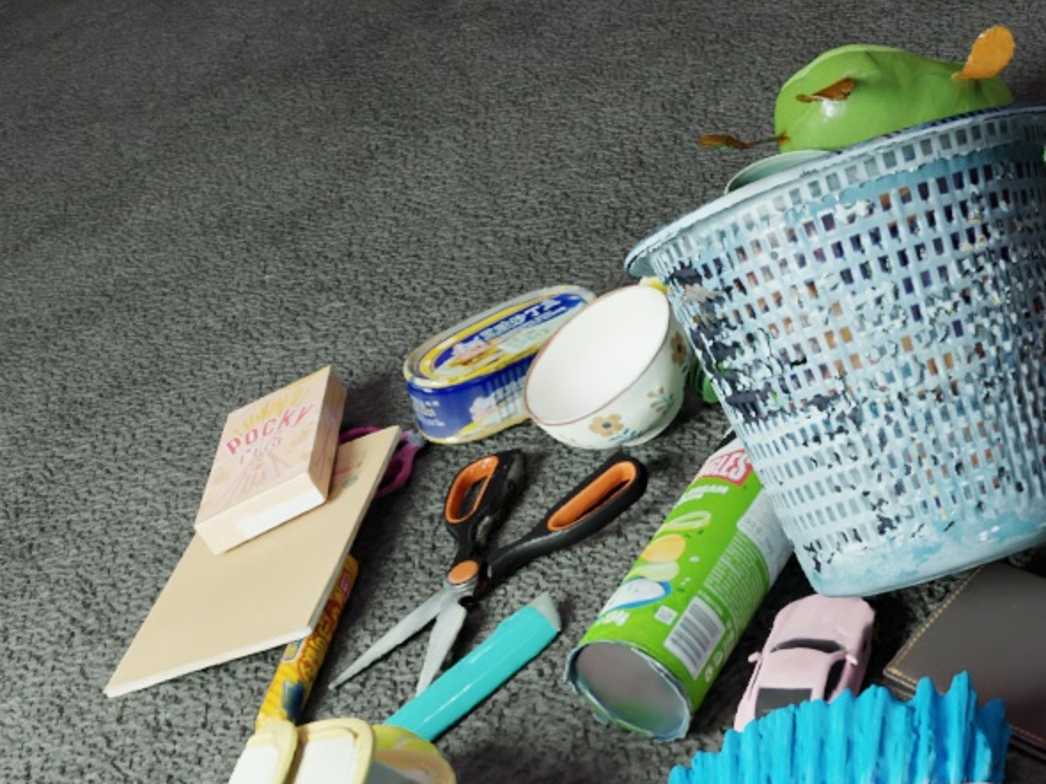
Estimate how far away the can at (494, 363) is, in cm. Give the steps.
Edge pixels: (402, 374), (594, 294)
Real span ≈ 14.1 cm
Span in the image = √((594 - 402)² + (374 - 294)²) = 208 px
Focal length ≈ 1630 px
Distance from the camera = focal length × real span / span in the image = 1630 × 14.1 / 208 = 110.5 cm
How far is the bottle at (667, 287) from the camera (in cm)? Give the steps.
Edge pixels: (651, 277), (711, 373)
Real span ≈ 7.8 cm
Span in the image = √((711 - 651)² + (373 - 277)²) = 113 px
Distance from the camera = focal length × real span / span in the image = 1630 × 7.8 / 113 = 112.5 cm
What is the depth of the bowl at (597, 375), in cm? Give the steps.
Edge pixels: (614, 289), (613, 448)
Real span ≈ 10.1 cm
Span in the image = √((614 - 613)² + (448 - 289)²) = 159 px
Distance from the camera = focal length × real span / span in the image = 1630 × 10.1 / 159 = 103.5 cm
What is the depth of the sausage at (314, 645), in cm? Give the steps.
Edge pixels: (347, 555), (274, 723)
Real span ≈ 10.5 cm
Span in the image = √((347 - 274)² + (723 - 555)²) = 183 px
Distance from the camera = focal length × real span / span in the image = 1630 × 10.5 / 183 = 93.5 cm
